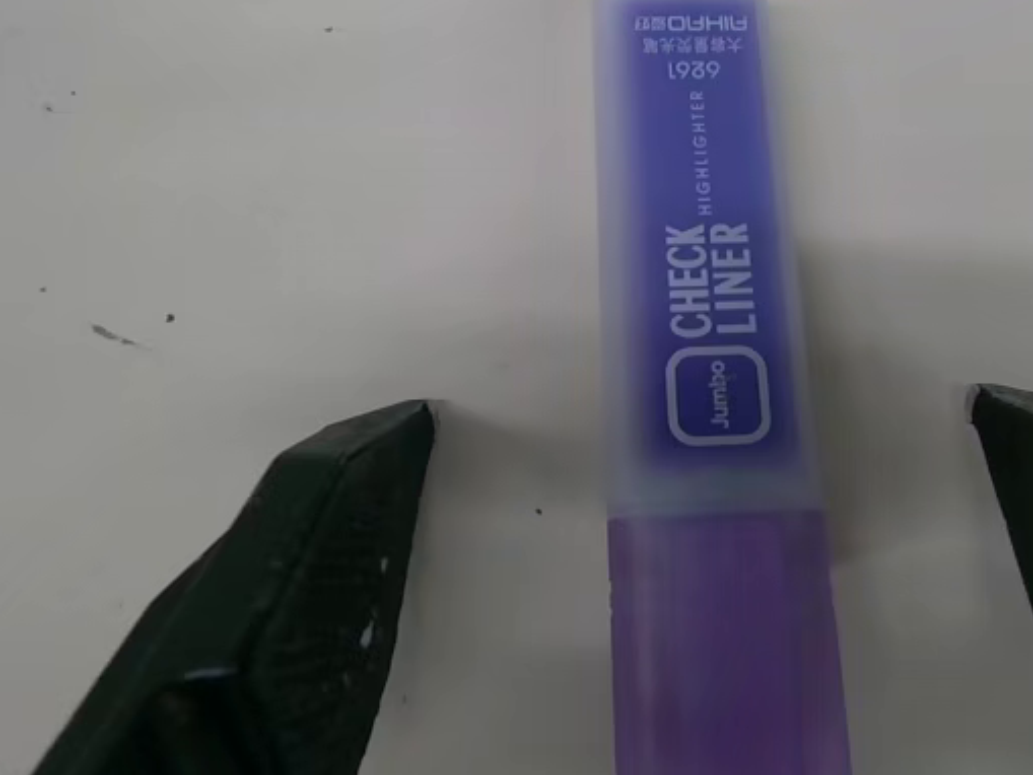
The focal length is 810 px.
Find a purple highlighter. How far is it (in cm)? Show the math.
Pixel: (709, 457)
Endpoints: (610, 396), (802, 384)
Apparent span = √((802 - 610)² + (396 - 384)²) = 192 px
Real span ≈ 2.2 cm
Depth = focal length × real span / apparent span = 810 × 2.2 / 192 = 9.3 cm
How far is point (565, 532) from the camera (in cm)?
10.0
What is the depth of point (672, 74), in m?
0.099
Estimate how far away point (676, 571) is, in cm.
8.3
